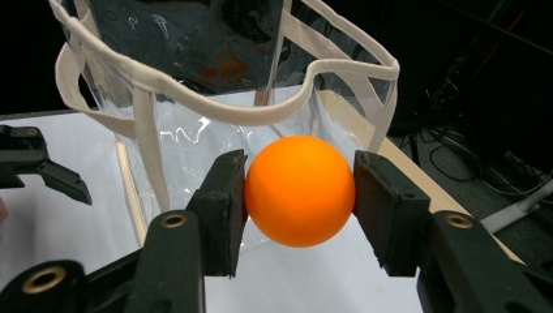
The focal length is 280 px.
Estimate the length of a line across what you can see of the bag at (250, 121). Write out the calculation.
Real size: about 22.1 cm
Endpoints: (97, 121), (390, 121)
Size in pixels = 390 - 97 = 293 px
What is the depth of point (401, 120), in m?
1.584
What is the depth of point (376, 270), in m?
0.316
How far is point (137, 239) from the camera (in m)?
0.287
